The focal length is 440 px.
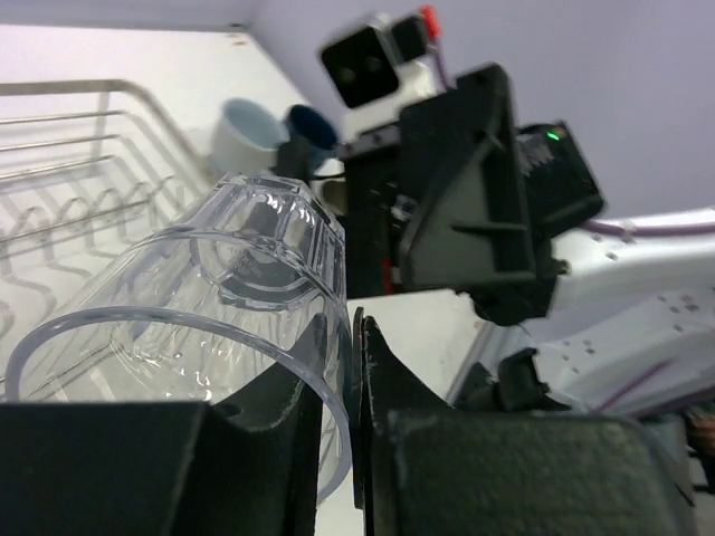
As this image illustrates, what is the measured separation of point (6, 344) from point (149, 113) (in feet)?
1.118

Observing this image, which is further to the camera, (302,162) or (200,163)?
(200,163)

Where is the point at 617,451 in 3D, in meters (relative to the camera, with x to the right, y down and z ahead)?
(0.018, 0.013, 0.031)

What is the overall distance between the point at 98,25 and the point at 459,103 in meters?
0.646

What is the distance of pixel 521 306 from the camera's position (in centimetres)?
32.2

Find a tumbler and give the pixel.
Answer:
(212, 302)

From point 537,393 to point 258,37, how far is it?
2.714 ft

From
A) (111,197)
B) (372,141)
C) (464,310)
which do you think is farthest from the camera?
(464,310)

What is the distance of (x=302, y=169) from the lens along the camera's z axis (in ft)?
0.823

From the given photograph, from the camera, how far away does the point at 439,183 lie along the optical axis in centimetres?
16.9

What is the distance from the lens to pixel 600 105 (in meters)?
0.650

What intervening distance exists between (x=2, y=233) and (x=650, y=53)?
79.9cm

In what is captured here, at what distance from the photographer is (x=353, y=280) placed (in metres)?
0.247

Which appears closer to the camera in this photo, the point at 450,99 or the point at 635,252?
the point at 450,99

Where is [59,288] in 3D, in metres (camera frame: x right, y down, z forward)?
(-0.271, 0.015, 0.383)

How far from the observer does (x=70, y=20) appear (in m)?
0.579

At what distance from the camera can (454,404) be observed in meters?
0.616

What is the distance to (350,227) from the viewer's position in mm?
249
